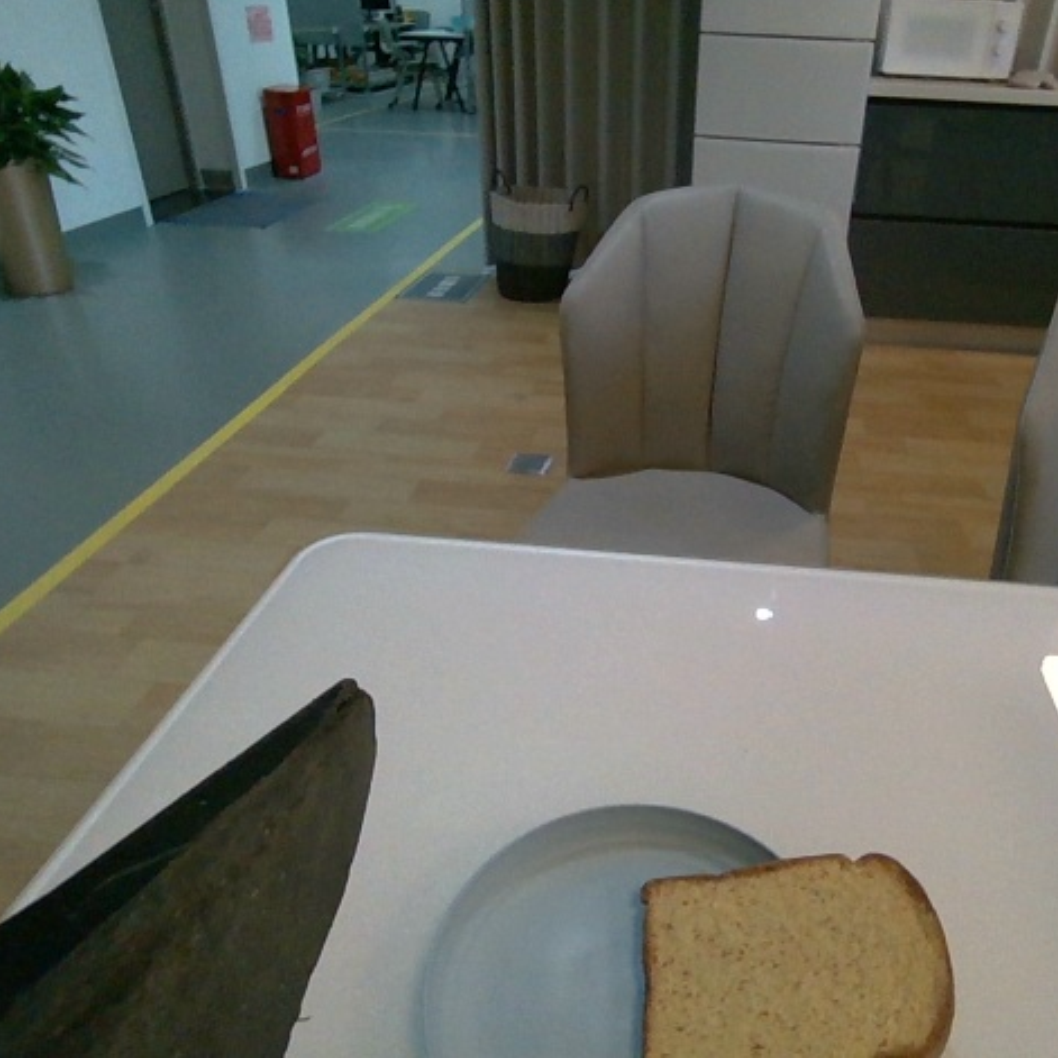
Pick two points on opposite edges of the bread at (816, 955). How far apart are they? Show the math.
Real size ≈ 14.2 cm
Edges: (645, 955), (946, 955)
Size in pixels = 946 - 645 = 301 px
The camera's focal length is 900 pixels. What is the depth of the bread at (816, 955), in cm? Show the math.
Depth = focal length × real size / size in pixels = 900 × 14.2 / 301 = 42.5 cm
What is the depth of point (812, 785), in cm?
56.1
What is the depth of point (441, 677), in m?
0.65
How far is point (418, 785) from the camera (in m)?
0.55
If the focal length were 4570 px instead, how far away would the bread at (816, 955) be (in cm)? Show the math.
Depth = focal length × real size / size in pixels = 4570 × 14.2 / 301 = 215.6 cm
